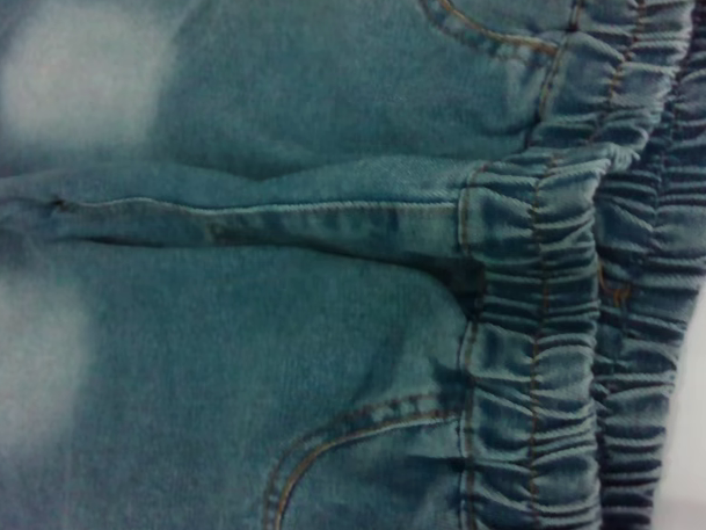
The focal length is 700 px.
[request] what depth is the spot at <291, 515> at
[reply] 24.4 cm
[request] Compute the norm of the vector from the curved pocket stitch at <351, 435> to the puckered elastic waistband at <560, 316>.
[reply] 8.1 cm
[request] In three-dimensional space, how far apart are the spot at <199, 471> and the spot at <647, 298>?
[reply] 17.7 cm
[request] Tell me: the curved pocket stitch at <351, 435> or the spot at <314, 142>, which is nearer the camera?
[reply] the curved pocket stitch at <351, 435>
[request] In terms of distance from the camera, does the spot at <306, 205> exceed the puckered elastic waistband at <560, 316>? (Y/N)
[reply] Y
